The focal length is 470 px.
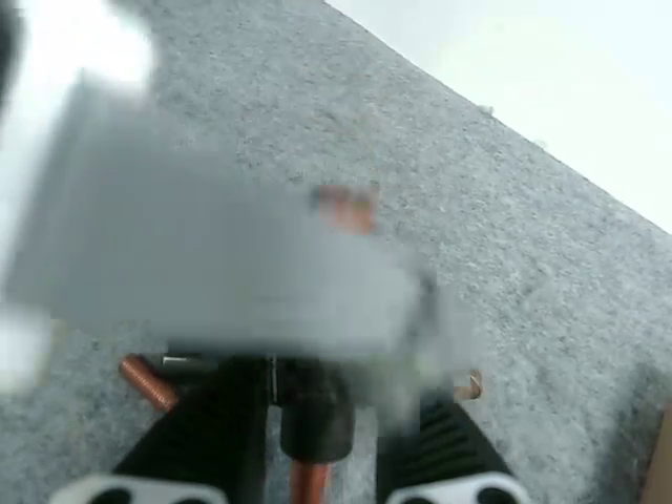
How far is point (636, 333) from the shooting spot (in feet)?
0.999

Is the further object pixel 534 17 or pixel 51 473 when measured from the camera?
pixel 534 17

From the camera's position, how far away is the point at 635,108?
15.47 inches

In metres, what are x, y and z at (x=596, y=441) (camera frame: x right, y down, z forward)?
(0.124, 0.094, 0.237)

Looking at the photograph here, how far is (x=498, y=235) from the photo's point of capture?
0.336m

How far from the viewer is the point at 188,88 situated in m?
0.357

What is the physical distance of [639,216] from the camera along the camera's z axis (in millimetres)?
412

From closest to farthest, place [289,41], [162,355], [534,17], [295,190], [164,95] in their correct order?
[162,355] < [295,190] < [164,95] < [534,17] < [289,41]

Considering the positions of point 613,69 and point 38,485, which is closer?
point 38,485

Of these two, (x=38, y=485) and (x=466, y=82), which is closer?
(x=38, y=485)

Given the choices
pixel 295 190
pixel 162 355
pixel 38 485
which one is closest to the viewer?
pixel 38 485

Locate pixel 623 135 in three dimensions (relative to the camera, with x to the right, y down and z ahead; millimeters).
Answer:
(234, -100, 406)

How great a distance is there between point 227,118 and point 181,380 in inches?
8.37

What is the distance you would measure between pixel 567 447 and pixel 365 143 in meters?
0.249

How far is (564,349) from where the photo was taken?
0.277 metres

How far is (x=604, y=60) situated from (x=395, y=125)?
0.180 m

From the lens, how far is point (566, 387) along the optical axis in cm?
25.6

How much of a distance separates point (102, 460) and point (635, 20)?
1.482 ft

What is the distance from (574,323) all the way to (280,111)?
0.848ft

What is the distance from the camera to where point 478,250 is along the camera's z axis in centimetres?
31.8

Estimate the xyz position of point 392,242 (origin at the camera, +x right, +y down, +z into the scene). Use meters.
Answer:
(0.027, -0.007, 0.299)

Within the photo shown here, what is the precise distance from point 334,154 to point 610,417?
240 millimetres

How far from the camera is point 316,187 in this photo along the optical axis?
317 mm
